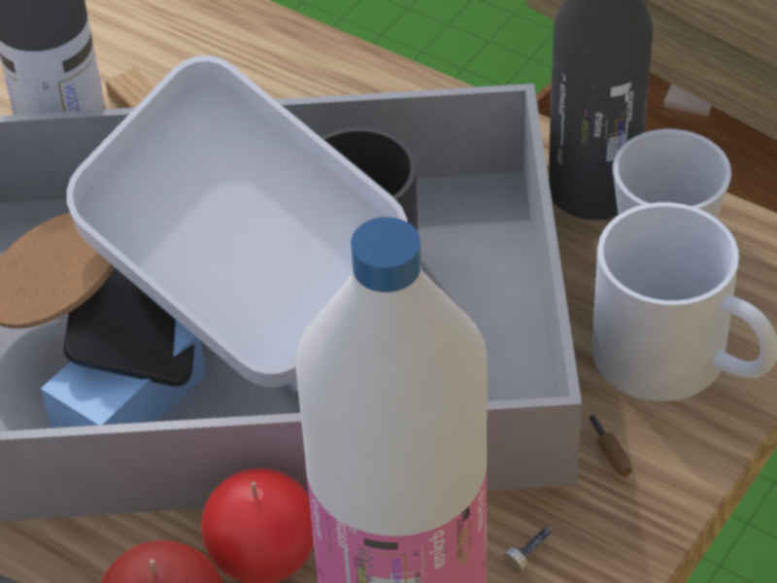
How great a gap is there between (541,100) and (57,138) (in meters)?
1.052

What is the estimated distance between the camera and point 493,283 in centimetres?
126.4

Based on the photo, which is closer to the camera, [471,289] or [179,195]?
[179,195]

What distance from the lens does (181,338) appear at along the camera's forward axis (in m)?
1.191

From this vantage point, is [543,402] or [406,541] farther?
[543,402]

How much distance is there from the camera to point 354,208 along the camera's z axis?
1.183m

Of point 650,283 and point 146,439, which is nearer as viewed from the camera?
point 146,439

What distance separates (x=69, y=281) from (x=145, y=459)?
0.127m

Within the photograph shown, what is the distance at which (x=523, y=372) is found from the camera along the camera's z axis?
1.215 meters

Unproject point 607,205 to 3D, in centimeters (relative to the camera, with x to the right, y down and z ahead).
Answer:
(14.0, -5.5, 129.3)

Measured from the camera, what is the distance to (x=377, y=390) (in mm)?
890

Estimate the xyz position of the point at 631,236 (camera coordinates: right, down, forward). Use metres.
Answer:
(0.145, -0.033, 1.201)

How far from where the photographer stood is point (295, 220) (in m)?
1.179

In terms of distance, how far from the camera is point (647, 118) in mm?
2334

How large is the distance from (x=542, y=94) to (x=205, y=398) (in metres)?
1.122

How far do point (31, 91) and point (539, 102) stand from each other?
41.60 inches

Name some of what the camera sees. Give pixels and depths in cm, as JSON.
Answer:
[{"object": "mug", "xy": [670, 331], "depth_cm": 115.4}, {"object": "plug", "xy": [612, 449], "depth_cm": 116.5}]

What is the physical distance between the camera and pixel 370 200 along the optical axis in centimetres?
117.8
